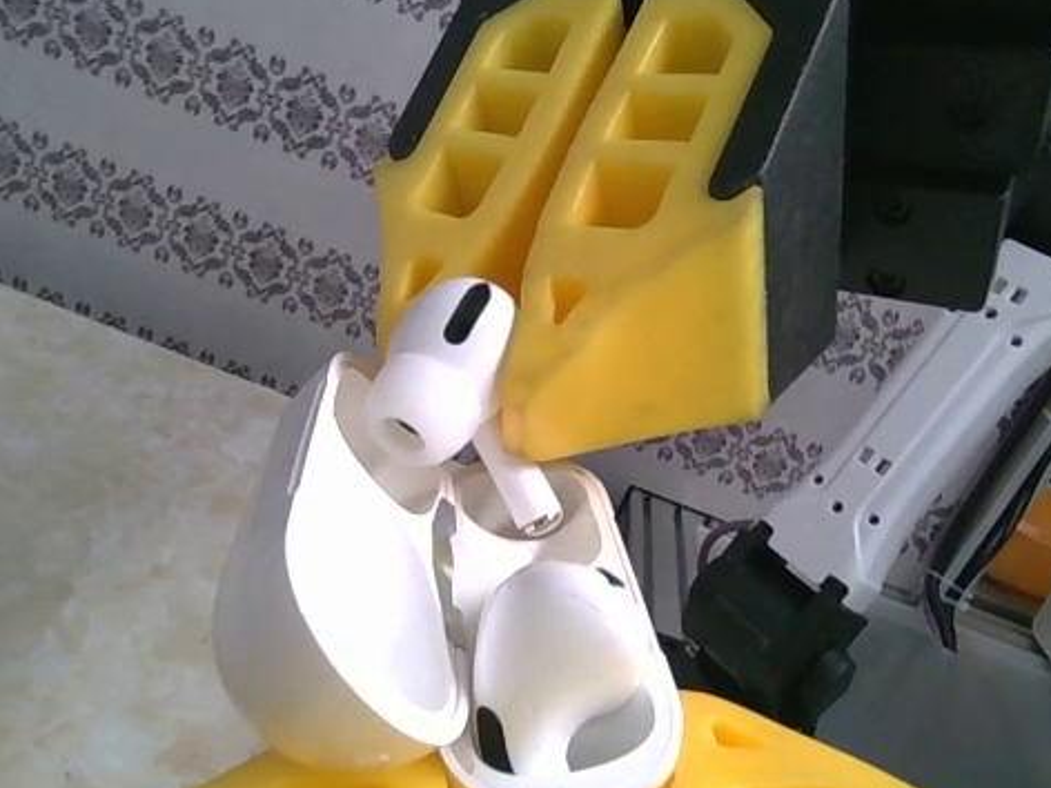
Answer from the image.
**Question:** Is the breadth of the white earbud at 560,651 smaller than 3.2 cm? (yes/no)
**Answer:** Yes.

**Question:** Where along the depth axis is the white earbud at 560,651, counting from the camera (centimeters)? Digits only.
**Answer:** 7.1

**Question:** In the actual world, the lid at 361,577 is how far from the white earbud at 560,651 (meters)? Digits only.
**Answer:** 0.017

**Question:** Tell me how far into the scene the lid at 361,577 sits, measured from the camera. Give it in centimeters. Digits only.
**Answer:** 7.3

